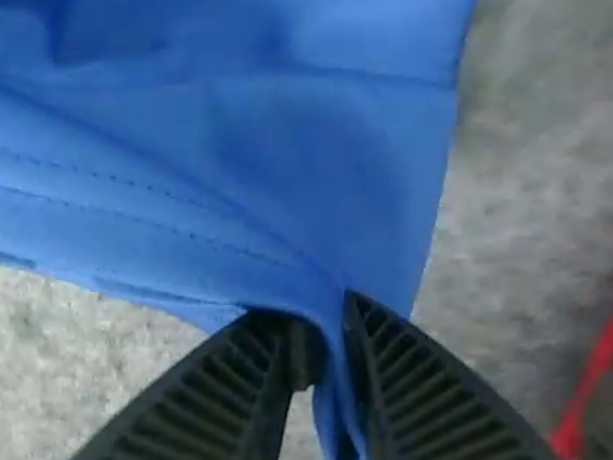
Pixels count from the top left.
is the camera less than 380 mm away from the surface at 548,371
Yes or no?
Yes
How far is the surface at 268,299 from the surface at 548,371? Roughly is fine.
I get 130 mm.
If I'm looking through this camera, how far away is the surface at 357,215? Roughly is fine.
About 169 mm from the camera.
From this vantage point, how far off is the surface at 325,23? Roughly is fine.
I'd estimate 168 mm.
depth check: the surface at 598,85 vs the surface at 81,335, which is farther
The surface at 81,335.
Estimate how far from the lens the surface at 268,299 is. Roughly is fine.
123 mm from the camera.
